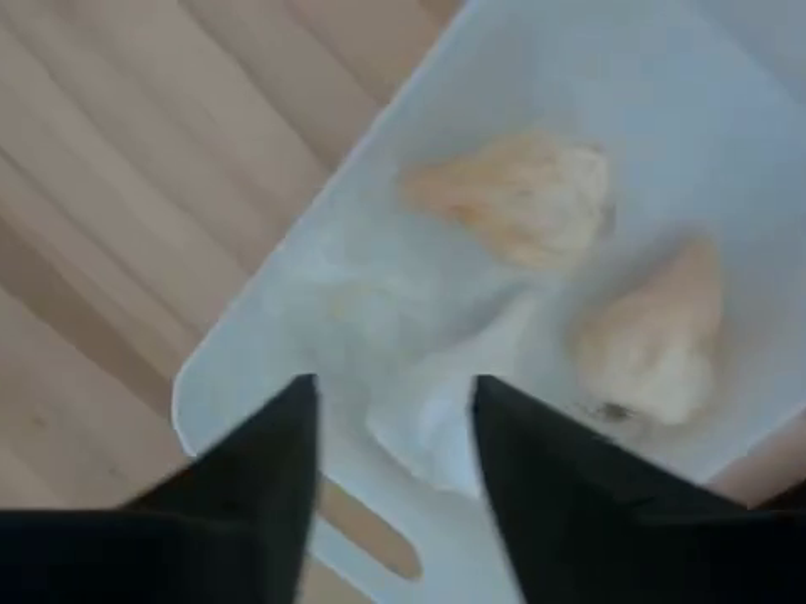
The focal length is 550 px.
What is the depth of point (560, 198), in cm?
16.5
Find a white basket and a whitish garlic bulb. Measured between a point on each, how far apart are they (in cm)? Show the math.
White basket: pixel (719, 89), depth ≈ 17.3 cm
Whitish garlic bulb: pixel (643, 344), depth ≈ 16.5 cm
Difference across the image ≈ 8.6 cm
Depth difference = 17.3 - 16.5 = 0.8 cm
Total distance = sqrt(difference across the image^2 + depth difference^2) = sqrt(8.6^2 + 0.8^2) = 8.6 cm
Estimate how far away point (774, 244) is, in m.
0.183
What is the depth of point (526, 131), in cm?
18.6
